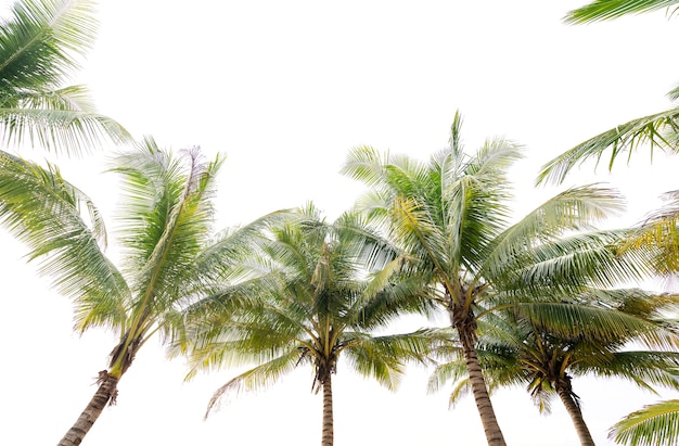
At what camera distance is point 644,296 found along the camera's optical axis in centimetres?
1070

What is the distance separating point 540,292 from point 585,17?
6253mm

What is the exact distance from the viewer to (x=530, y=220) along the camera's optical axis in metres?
8.62

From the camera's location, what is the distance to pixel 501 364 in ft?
43.2

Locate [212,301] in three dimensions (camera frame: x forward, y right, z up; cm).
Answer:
(872, -250, -153)

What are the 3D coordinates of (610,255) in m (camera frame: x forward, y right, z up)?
(8.68, 5.29, -0.64)

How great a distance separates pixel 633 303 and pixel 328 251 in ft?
24.2

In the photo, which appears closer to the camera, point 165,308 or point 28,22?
point 28,22

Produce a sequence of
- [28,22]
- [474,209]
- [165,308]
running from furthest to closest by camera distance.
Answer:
[474,209] → [165,308] → [28,22]

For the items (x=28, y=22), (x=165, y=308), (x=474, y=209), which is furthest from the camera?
(x=474, y=209)

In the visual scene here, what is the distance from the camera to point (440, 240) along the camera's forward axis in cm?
968

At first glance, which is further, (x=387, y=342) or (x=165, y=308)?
(x=387, y=342)

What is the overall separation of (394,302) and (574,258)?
397 centimetres

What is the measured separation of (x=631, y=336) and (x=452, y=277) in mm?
4272

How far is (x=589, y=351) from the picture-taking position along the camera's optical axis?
37.9 feet

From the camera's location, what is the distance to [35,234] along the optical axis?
6.90m

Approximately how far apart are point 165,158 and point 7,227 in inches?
122

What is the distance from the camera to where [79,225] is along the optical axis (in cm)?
721

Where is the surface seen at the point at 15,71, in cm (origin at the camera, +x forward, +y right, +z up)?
(658, -480, 225)

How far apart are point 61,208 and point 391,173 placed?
7.24 metres

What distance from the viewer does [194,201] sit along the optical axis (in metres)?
8.51

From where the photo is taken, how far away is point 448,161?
11.5 meters

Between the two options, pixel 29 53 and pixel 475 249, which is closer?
pixel 29 53
